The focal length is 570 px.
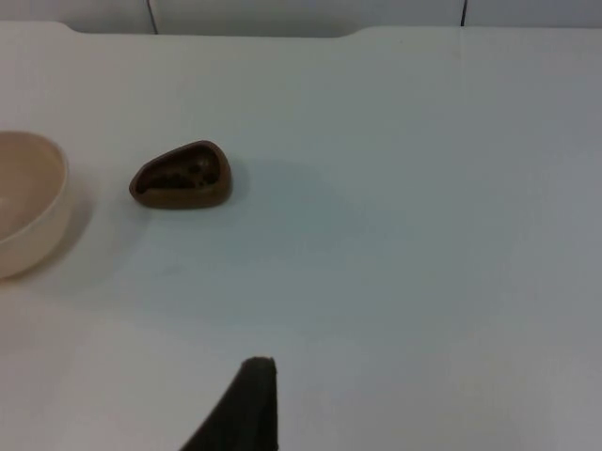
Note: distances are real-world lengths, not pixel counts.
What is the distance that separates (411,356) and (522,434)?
0.290 ft

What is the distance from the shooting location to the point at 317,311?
0.456m

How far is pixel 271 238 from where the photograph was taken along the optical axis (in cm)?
50.8

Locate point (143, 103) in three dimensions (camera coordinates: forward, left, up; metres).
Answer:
(0.648, 0.176, 0.155)

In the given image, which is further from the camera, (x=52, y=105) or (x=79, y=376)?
(x=52, y=105)

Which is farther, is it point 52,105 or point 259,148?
point 52,105

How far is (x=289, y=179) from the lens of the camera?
0.555 m

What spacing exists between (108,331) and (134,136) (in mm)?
241

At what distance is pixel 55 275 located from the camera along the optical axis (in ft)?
1.625

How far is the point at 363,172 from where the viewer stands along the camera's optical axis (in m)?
0.555

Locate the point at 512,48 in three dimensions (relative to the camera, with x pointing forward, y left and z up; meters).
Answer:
(0.676, -0.248, 0.226)

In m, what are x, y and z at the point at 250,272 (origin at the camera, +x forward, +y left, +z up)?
(0.484, 0.042, -0.026)

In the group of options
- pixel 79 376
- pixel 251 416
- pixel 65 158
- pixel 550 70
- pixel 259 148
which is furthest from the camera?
pixel 550 70

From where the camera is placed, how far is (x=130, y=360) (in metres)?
0.438

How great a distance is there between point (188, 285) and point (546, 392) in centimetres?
28.4

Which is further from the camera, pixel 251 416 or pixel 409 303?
pixel 409 303

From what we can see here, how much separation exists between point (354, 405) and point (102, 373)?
0.189m

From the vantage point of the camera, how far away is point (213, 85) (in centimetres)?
66.3

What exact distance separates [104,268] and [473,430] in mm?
323

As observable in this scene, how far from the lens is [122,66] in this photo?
69.8 cm

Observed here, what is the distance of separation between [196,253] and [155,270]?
0.037 metres

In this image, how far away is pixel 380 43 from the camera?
2.292 feet

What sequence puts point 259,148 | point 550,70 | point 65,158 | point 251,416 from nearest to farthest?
point 251,416 → point 65,158 → point 259,148 → point 550,70
